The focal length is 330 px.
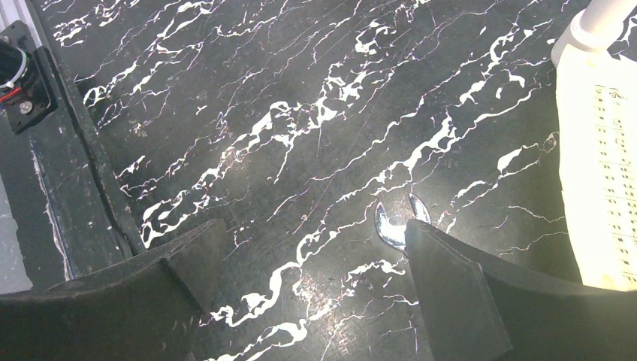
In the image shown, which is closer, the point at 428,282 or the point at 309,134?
the point at 428,282

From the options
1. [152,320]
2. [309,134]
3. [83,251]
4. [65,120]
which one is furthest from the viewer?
[65,120]

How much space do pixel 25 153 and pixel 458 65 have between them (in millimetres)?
546

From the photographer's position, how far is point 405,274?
0.28m

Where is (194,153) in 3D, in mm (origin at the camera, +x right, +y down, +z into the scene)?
(-139, -34, 364)

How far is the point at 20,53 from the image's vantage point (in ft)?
1.50

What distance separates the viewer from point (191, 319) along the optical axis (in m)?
0.12

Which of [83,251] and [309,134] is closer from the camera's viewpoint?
[309,134]

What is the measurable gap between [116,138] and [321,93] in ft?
0.86

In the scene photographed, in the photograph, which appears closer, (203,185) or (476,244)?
(476,244)

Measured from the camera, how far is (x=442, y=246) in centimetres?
10.8

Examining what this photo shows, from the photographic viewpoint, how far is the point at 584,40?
0.793ft

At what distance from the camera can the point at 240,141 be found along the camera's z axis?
1.160 ft

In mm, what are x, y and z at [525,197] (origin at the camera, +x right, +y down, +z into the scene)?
(173, 11, 270)

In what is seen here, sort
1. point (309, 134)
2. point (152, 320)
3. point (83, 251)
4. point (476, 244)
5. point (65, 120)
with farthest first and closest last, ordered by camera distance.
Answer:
point (65, 120), point (83, 251), point (309, 134), point (476, 244), point (152, 320)

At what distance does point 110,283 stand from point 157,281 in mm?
19

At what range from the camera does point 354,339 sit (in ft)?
0.90

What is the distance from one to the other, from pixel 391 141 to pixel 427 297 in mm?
208

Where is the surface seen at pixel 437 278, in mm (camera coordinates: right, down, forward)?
(41, 32, 111)

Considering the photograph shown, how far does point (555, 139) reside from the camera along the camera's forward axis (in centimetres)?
27.5

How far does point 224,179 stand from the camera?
0.35m

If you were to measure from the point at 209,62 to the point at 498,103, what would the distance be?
320 millimetres

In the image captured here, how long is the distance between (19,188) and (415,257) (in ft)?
1.68
